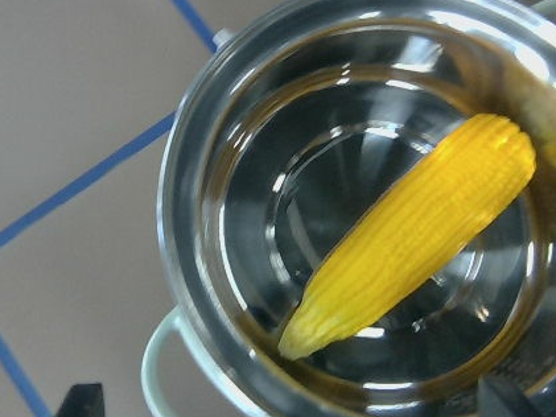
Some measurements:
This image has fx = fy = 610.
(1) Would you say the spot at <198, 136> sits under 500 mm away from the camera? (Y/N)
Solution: Y
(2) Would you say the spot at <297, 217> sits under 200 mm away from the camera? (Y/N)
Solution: N
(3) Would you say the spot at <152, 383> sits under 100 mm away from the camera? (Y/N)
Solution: N
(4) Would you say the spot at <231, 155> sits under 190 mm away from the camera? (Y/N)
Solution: N
